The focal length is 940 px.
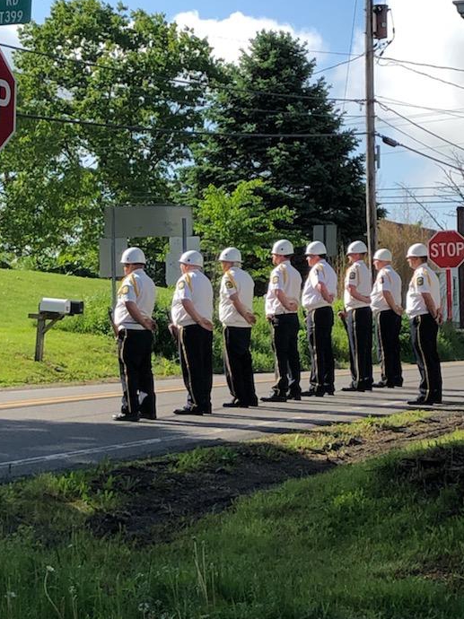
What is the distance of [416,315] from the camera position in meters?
12.5

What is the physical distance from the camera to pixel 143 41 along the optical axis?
48.6 meters

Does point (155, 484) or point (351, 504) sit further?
point (155, 484)

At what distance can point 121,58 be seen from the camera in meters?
47.5

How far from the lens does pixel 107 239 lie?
1774 centimetres

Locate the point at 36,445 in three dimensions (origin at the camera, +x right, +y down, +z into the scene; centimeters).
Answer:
(-186, 129, 900)

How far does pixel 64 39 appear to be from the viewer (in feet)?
158

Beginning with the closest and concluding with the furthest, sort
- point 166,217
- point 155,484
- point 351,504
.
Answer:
point 351,504
point 155,484
point 166,217

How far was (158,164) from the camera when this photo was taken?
4840cm

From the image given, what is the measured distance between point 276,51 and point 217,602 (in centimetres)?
3652

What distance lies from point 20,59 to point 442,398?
40.0m

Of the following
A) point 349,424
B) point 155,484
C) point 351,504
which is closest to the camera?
point 351,504

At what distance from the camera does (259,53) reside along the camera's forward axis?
1531 inches

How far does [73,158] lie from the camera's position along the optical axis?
4610 centimetres

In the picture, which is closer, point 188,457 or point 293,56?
point 188,457

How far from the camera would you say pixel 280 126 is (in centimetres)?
3740

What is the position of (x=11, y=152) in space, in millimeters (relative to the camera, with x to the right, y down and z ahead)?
(-9816, -6963, 41856)

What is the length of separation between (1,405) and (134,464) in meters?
4.95

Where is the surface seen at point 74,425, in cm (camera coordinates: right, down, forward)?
(-175, 129, 1051)

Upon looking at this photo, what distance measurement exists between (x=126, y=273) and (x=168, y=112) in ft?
122

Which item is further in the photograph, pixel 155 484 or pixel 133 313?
pixel 133 313

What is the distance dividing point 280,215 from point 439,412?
18.8 metres

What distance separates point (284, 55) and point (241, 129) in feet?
11.9
